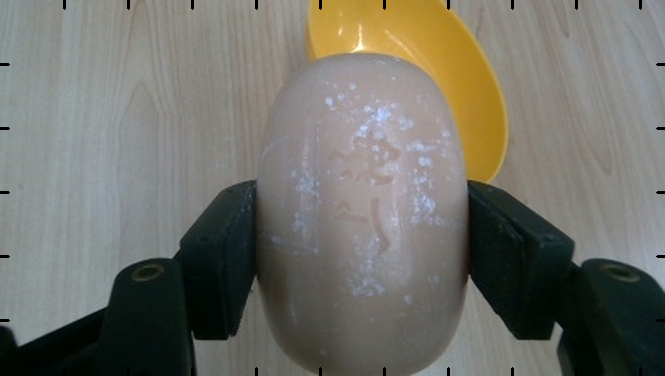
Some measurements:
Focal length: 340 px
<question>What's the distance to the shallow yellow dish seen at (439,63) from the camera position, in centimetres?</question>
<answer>18.2 cm</answer>
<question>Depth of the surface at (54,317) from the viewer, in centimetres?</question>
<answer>17.3 cm</answer>
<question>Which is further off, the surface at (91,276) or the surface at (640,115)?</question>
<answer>The surface at (640,115)</answer>
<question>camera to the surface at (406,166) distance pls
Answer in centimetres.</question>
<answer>7.4 cm</answer>
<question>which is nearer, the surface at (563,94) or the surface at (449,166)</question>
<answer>The surface at (449,166)</answer>
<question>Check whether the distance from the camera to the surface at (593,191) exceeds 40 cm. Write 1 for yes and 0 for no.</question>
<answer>0</answer>
